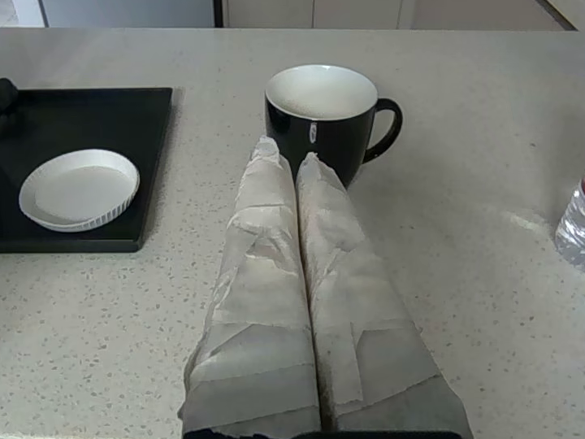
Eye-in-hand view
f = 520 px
Depth reading at the surface at column 461, row 234 (millimetres)? Number only. -> 452
Depth reading at the surface at column 10, row 217 (millimetres)? Number only. -> 429
Depth reading at the surface at column 24, row 112 (millimetres)? Number only. -> 544
Depth reading at the surface at column 387, row 15 (millimetres)? Number only. -> 1776
Depth reading at the surface at column 124, row 204 (millimetres)? Number only. -> 438
